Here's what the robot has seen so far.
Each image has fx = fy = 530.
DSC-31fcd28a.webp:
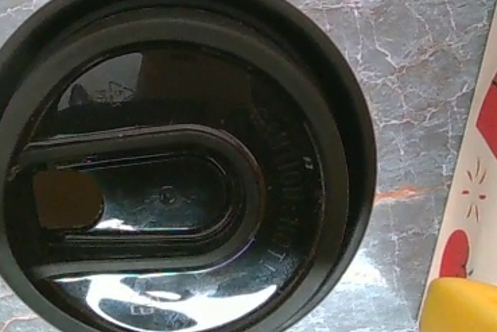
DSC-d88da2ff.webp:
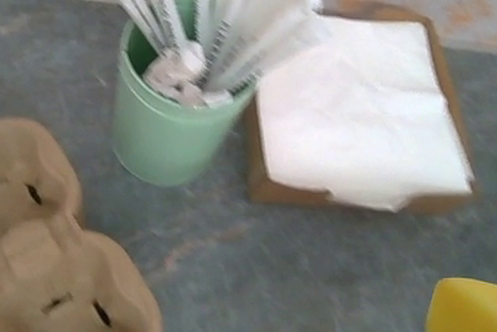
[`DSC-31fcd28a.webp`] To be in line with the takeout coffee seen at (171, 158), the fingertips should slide 0.3 centimeters left.
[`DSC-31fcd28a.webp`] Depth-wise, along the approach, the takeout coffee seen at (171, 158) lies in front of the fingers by 1.9 centimeters.
